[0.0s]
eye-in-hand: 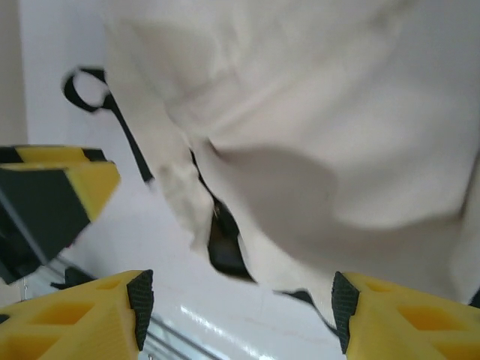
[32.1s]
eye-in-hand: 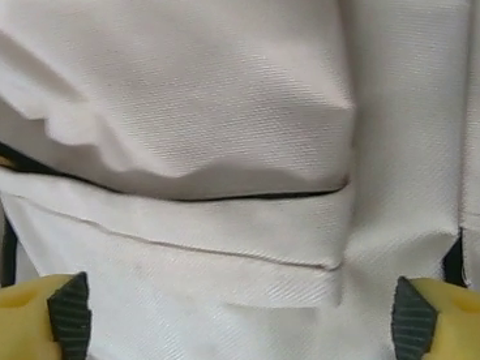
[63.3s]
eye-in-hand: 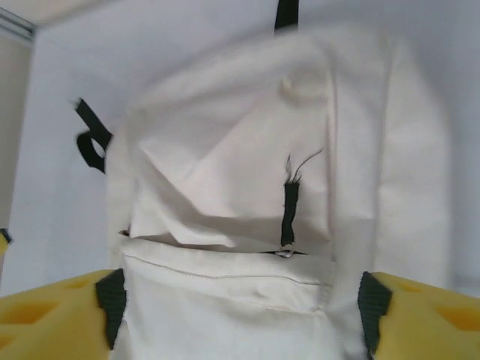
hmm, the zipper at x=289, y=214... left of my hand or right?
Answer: Should be right.
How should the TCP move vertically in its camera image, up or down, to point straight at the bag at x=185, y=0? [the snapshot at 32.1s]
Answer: Move the hand up.
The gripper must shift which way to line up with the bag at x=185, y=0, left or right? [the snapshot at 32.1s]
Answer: From what I can see, left.
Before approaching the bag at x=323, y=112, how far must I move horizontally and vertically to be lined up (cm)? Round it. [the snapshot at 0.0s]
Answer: It needs 5 cm to the right and 3 cm up.
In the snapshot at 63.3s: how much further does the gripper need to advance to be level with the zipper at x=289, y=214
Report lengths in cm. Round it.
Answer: Around 11 cm to go.
